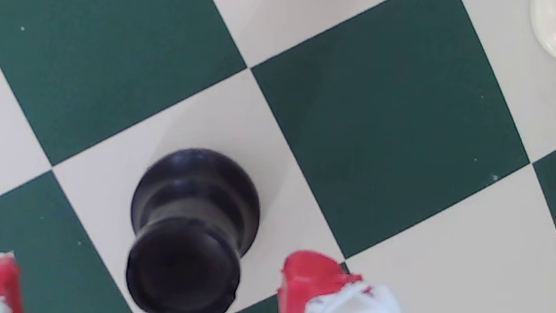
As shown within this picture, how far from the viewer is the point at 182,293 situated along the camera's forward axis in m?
0.109

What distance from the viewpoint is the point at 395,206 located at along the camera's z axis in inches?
5.53

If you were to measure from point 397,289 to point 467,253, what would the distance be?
14 mm

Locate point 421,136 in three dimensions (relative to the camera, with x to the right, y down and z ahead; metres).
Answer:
(0.024, -0.003, 0.138)

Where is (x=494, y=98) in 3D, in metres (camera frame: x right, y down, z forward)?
(0.037, -0.010, 0.137)

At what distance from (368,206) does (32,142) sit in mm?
57

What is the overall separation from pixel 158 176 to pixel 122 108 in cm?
1.4

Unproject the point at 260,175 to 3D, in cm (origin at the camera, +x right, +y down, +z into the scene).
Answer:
(-0.3, 0.3, 13.8)

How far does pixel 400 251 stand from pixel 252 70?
0.040 metres

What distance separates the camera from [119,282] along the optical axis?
0.141 meters

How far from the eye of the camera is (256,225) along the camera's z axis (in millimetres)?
136

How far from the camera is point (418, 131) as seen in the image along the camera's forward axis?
138 mm

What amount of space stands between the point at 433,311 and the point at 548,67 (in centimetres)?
4.8

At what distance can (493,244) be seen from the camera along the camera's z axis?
14.3cm

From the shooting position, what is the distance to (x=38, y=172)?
0.449 feet

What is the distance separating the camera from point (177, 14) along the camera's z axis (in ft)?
0.434

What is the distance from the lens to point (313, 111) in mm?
136
